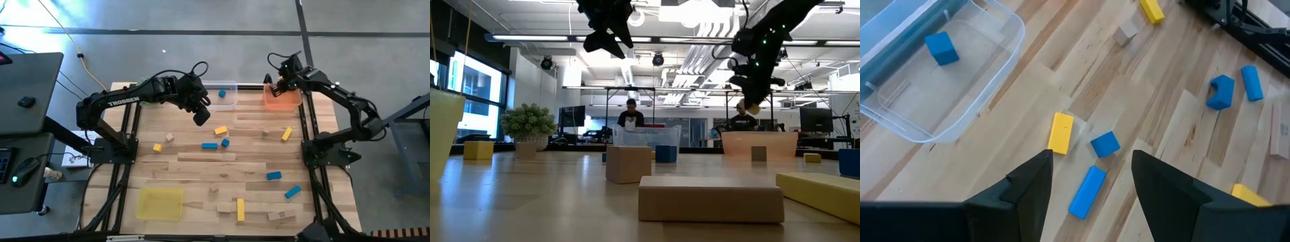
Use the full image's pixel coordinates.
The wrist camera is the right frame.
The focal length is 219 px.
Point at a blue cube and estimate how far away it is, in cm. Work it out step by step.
Position in the image: (1105, 144)
Opposite edges: (1094, 150), (1117, 139)
Apparent size = √((1117 - 1094)² + (150 - 139)²) = 25 px
Real size ≈ 4.0 cm
Depth = focal length · real size / apparent size = 219 · 4.0 / 25 = 35.0 cm
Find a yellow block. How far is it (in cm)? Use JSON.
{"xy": [1061, 131], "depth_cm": 33.1}
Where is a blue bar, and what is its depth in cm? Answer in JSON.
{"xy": [1087, 191], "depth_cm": 32.0}
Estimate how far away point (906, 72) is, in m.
0.306
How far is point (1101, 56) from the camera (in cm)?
39.6
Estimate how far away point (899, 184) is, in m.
0.275
